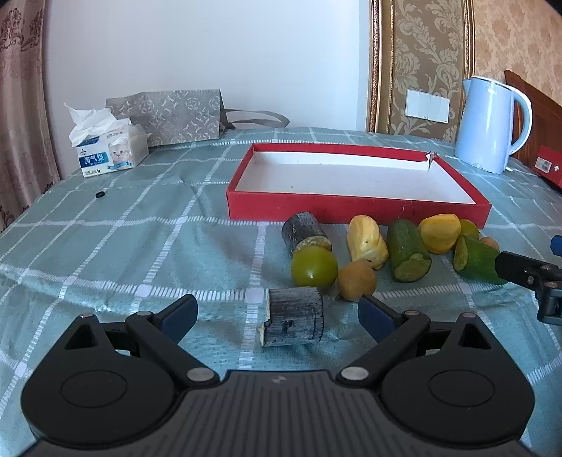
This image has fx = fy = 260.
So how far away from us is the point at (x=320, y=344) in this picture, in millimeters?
152 millimeters
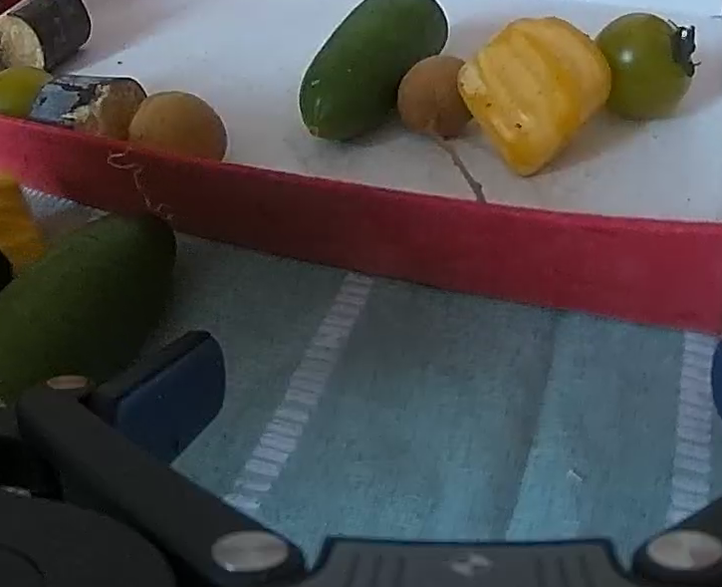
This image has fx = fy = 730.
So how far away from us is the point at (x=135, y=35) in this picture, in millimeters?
321 millimeters
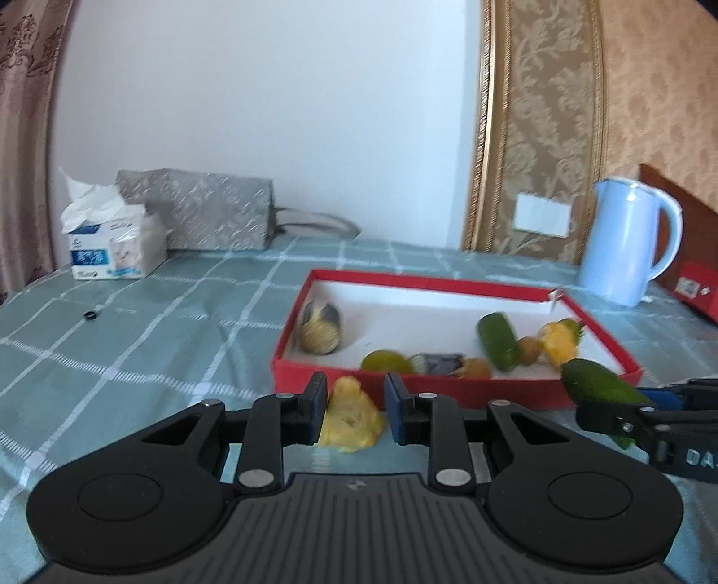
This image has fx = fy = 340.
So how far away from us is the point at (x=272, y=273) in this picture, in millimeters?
443 millimeters
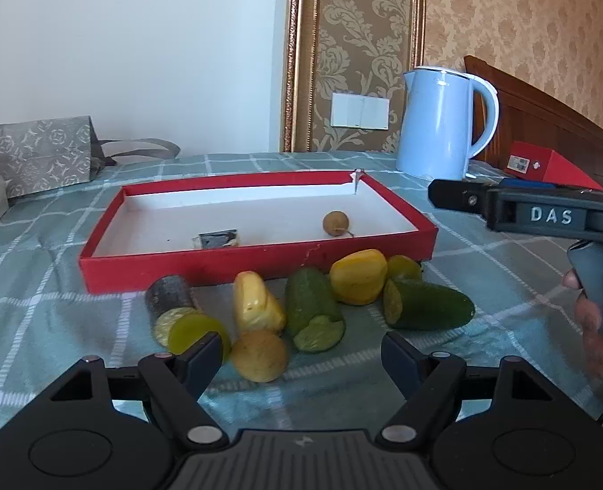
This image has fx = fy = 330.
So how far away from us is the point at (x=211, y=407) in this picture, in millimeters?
152 millimeters
